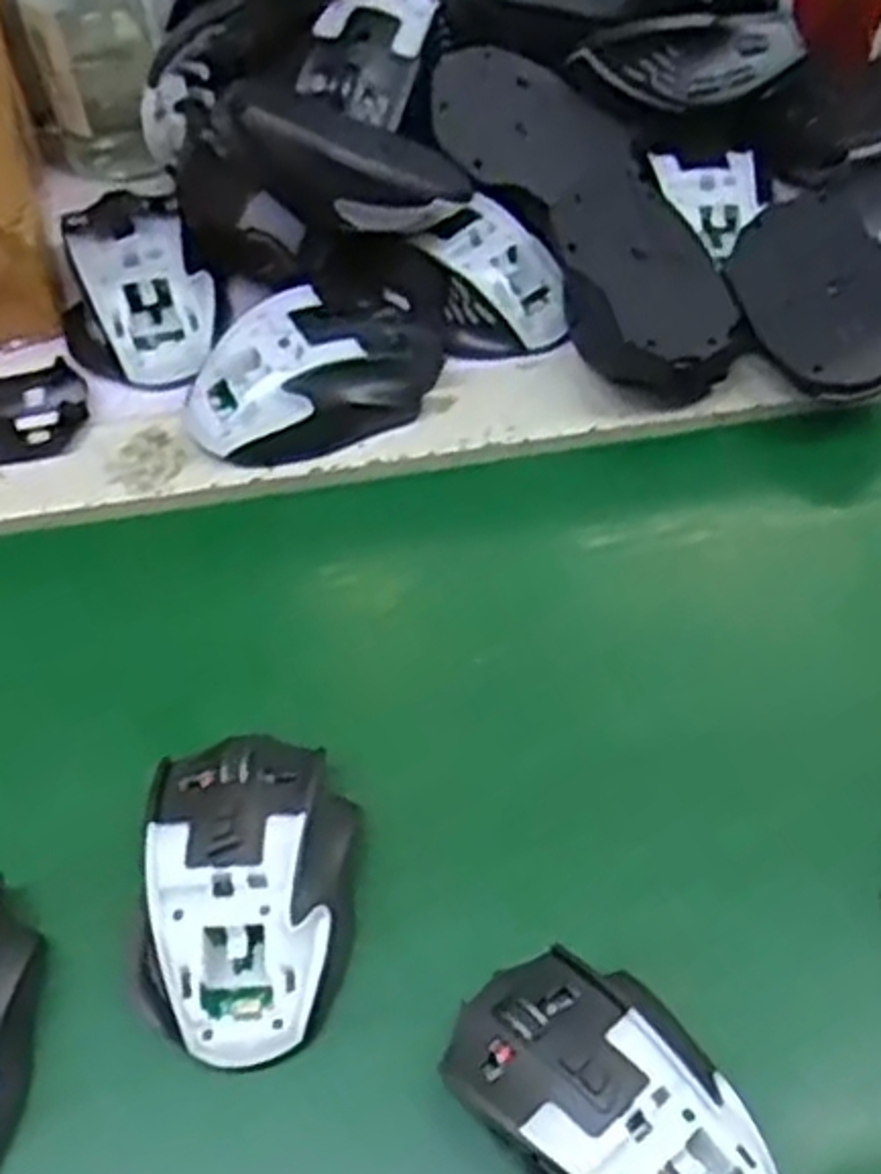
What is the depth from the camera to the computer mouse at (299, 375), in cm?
53.8
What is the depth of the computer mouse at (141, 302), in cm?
56.3
